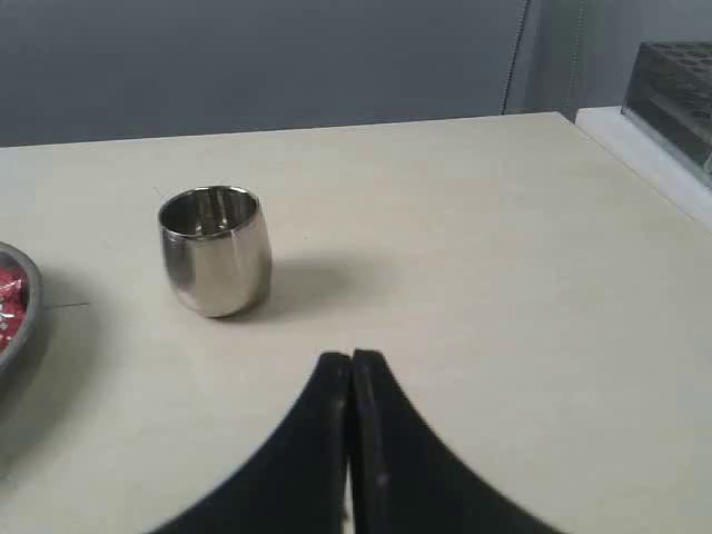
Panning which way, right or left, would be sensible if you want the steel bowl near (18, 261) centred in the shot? Left
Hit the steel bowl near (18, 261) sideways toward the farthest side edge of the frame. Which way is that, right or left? Right
